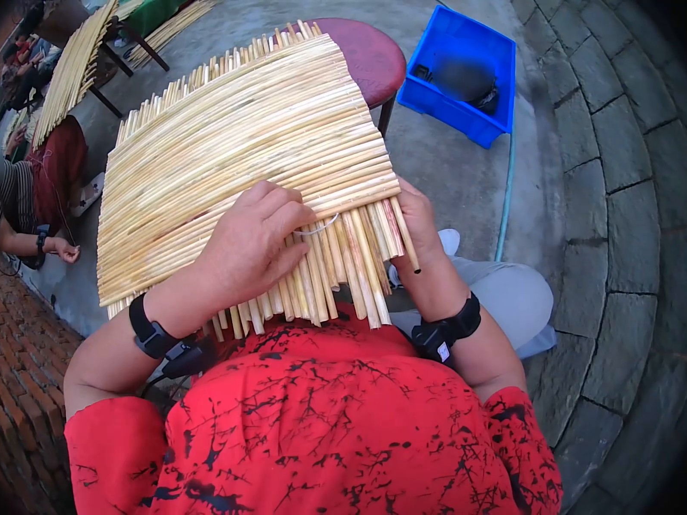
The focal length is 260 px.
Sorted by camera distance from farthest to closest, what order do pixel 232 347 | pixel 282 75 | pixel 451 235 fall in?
1. pixel 451 235
2. pixel 282 75
3. pixel 232 347

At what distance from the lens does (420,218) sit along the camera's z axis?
265 millimetres

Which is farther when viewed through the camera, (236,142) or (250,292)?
(236,142)

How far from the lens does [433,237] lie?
0.908 feet

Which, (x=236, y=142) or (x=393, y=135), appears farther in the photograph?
(x=393, y=135)

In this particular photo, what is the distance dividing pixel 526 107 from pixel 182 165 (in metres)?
1.397

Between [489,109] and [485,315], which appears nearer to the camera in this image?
[485,315]

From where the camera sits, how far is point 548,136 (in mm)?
807

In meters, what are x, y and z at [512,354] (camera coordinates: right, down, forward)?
(0.222, 0.127, 0.277)

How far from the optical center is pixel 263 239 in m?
0.200

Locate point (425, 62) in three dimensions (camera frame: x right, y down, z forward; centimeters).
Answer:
(35.2, -80.4, 83.5)

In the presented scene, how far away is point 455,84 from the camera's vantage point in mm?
811

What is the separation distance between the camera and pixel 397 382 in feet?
0.695

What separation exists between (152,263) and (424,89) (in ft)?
2.870

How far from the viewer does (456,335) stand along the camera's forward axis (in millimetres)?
278

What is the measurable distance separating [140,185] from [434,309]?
47.4 centimetres

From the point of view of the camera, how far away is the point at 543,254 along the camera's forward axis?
79.6 cm

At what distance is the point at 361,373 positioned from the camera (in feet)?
0.712

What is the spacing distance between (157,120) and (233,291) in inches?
16.00

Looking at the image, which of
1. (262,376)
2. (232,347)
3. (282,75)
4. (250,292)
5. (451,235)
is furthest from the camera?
(451,235)

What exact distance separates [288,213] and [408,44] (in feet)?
4.418

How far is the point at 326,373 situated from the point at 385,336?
0.411 ft

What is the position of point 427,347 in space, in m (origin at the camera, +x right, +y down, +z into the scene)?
(0.090, 0.095, 0.259)
